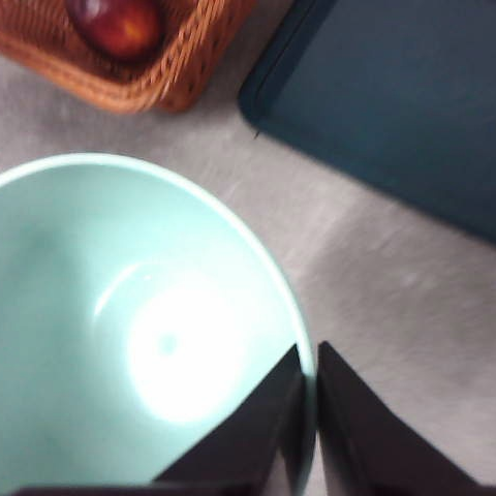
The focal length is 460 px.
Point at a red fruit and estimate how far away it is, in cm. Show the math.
Location: (120, 23)
Endpoints: (79, 31), (162, 31)
Apparent size = 162 − 79 = 83 px
Actual size ≈ 5.4 cm
Depth = focal length × actual size ÷ apparent size = 460 × 5.4 ÷ 83 = 29.9 cm
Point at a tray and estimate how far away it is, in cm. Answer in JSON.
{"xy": [466, 114], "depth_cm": 28.6}
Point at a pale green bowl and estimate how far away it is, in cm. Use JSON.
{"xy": [125, 331], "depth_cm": 16.4}
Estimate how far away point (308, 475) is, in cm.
10.3
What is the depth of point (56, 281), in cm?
15.2
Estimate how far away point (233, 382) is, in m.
0.160
